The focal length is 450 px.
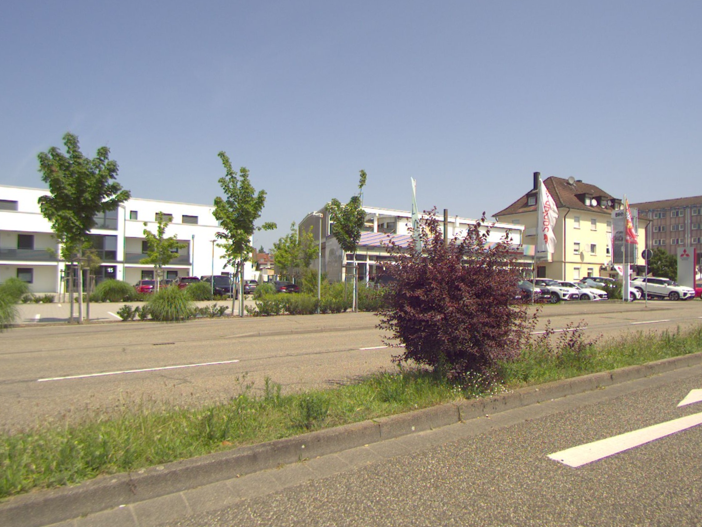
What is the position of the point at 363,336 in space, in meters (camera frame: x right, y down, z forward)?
(0.34, 1.82, 11.64)

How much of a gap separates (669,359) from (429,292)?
508cm

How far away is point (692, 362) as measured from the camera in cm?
744

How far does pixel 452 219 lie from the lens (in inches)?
1628

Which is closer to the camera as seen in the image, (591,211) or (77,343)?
(77,343)

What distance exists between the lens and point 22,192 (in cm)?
4037

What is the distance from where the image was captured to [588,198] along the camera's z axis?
2155 inches

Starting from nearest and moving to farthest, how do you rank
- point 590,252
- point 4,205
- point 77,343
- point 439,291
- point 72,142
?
1. point 439,291
2. point 77,343
3. point 72,142
4. point 4,205
5. point 590,252

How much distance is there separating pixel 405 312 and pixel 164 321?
10364mm

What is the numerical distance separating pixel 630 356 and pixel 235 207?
41.1ft

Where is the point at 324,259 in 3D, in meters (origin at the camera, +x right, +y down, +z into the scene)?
(-1.98, -0.26, 33.41)

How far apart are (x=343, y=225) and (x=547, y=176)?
4663 cm

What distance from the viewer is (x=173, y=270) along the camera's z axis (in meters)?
48.0

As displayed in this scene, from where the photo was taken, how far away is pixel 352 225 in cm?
1883

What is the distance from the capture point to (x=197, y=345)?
971cm

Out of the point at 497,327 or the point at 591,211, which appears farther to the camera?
the point at 591,211

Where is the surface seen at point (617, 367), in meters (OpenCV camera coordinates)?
(3.78, 1.42, 6.43)

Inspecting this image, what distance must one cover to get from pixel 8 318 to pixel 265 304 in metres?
7.56

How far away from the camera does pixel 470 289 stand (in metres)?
5.13

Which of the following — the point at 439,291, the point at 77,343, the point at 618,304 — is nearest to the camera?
the point at 439,291

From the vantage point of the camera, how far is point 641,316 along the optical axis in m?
17.6

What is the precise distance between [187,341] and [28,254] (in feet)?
124

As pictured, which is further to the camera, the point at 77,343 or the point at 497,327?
the point at 77,343
